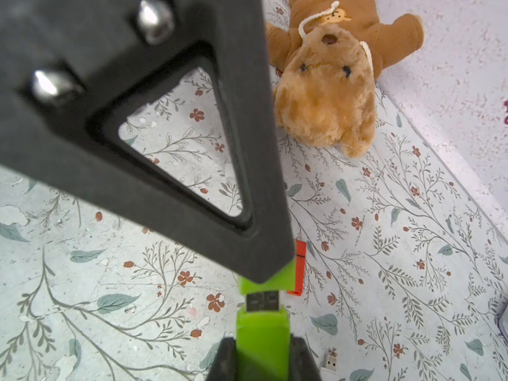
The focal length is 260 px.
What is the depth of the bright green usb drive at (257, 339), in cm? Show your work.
Physical span ≈ 1.8 cm
Edge pixels: (236, 338), (290, 341)
Apparent span = √((290 − 236)² + (341 − 338)²) = 54 px
Distance = focal length × physical span ÷ apparent span = 260 × 1.8 ÷ 54 = 8.7 cm
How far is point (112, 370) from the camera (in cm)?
20.4
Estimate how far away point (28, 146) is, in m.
0.050
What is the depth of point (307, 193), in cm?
32.9
